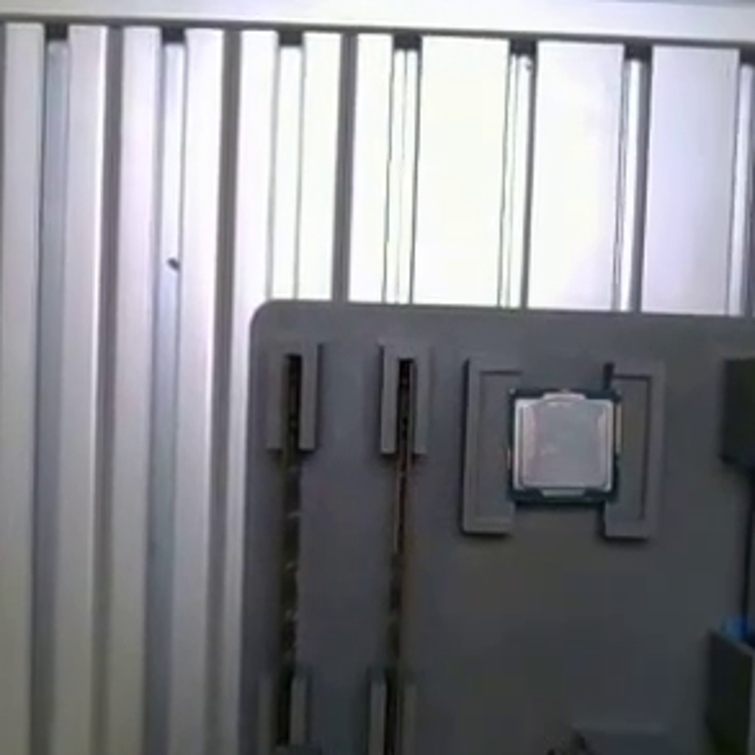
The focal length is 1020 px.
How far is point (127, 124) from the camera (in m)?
0.344
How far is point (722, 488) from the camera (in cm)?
34.4
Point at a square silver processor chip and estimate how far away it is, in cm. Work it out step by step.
Pixel: (568, 434)
Edge pixels: (564, 392), (564, 501)
Size in the image = 501 - 392 = 109 px
Actual size ≈ 3.5 cm
Distance = focal length · actual size / size in the image = 1020 · 3.5 / 109 = 32.8 cm
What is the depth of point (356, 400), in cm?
34.2
